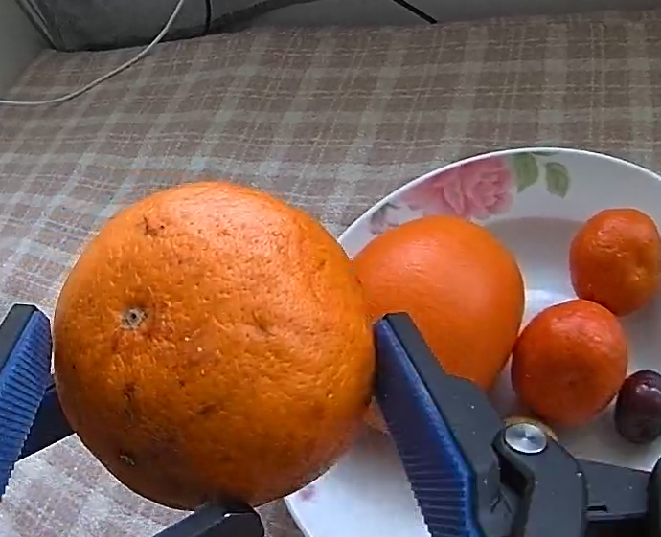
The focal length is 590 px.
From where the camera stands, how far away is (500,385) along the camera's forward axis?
0.684 ft

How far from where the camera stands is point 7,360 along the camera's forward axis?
0.093 metres

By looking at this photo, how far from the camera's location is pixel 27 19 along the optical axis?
18.84 inches

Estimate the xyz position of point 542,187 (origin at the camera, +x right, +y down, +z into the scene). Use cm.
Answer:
(8.8, -3.0, 23.0)

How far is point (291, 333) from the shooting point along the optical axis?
105mm

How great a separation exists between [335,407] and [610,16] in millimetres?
303

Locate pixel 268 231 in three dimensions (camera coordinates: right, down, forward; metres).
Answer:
(-0.012, -0.007, 0.114)

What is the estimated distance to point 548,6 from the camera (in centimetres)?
31.9

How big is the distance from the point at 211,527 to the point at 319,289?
0.049 m

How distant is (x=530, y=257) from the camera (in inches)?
9.12

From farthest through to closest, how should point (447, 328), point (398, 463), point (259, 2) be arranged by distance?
point (259, 2), point (398, 463), point (447, 328)

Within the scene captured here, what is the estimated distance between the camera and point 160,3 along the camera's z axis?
41.3cm

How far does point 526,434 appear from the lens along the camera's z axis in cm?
8.8

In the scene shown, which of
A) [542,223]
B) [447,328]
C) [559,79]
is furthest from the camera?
[559,79]

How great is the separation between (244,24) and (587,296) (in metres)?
0.323

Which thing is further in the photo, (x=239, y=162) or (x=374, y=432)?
(x=239, y=162)

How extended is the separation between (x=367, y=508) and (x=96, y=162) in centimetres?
29.3

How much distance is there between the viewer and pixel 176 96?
0.385 meters

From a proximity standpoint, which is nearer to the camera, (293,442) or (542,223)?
(293,442)

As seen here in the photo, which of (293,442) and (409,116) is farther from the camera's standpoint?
(409,116)

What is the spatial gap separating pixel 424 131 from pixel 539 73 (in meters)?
0.074

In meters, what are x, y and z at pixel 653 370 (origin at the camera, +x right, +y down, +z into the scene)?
(0.119, 0.041, 0.190)

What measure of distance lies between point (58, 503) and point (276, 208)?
20.4cm
